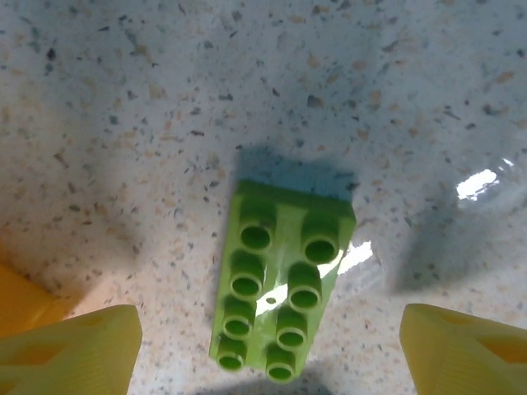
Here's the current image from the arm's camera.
claw alignment to the green lego at x=288, y=236 ... 0.5 centimetres to the right, then 2.7 centimetres up
